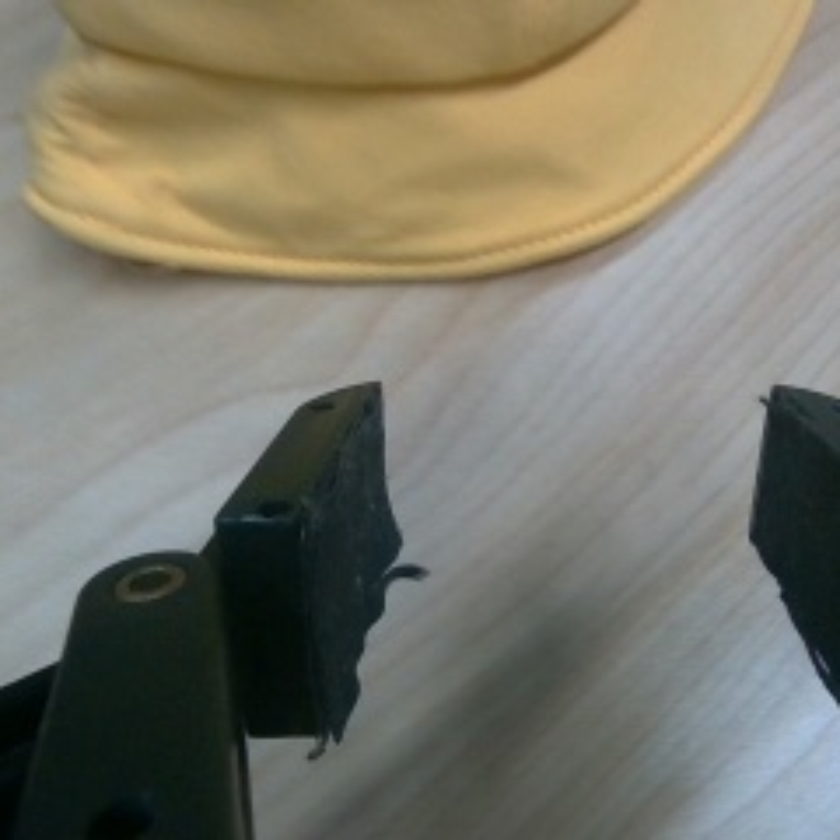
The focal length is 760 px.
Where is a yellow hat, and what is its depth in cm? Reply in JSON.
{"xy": [288, 138], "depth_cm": 14.7}
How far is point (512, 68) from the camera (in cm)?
14.6
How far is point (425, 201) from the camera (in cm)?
15.6
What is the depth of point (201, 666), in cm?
6.0
